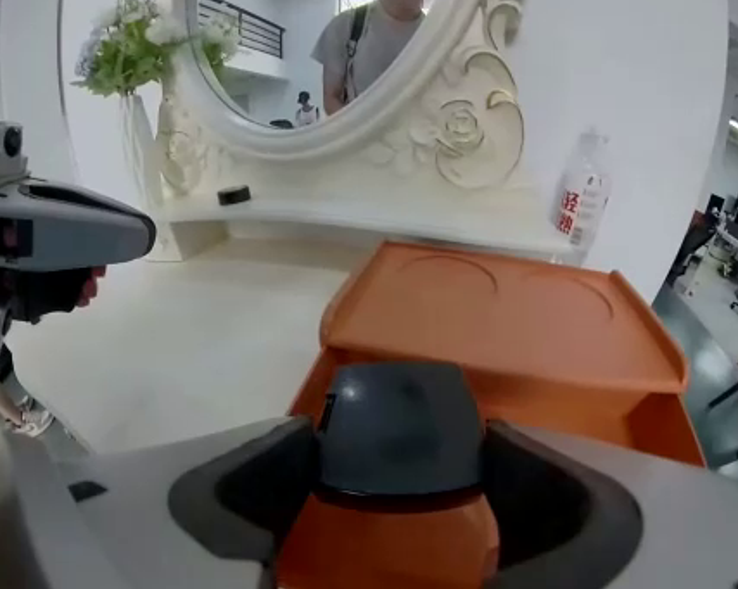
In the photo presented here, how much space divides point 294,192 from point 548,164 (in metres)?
0.386

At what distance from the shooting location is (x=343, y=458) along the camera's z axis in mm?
100

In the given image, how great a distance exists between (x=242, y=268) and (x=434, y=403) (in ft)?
1.204

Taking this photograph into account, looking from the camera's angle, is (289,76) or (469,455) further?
(289,76)

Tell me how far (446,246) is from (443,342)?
0.434 feet

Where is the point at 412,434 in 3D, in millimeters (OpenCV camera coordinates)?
(17, 60, 103)

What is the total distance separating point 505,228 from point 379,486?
0.263 metres

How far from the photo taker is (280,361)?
0.236 metres

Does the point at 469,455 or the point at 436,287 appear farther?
the point at 436,287

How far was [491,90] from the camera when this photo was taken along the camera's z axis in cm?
25.0

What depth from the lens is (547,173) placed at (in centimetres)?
30.3

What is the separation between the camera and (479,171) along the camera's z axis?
307mm

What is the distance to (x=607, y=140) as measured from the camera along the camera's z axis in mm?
229

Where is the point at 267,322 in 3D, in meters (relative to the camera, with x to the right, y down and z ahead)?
(-0.114, 0.031, 0.285)

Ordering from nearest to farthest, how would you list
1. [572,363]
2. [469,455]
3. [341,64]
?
[469,455] → [572,363] → [341,64]

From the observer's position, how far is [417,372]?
0.402ft

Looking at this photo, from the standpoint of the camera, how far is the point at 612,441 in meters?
0.128

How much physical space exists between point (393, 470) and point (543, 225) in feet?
1.013

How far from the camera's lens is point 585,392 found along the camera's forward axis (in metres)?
0.120

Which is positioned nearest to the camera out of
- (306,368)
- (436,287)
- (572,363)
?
(572,363)

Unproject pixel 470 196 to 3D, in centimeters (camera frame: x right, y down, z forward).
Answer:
(13.8, -13.6, 32.7)

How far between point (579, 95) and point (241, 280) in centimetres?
53.3

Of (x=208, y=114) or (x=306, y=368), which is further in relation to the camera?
(x=208, y=114)
